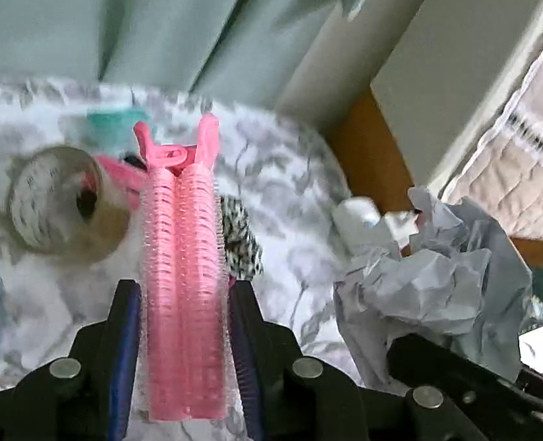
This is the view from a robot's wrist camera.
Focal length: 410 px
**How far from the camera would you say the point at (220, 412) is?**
approx. 4.1 inches

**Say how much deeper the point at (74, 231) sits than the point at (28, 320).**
approx. 2.3 inches

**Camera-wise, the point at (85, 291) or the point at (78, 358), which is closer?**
the point at (78, 358)

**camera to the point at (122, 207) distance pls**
approx. 11.5 inches

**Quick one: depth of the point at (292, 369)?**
approx. 3.3 inches

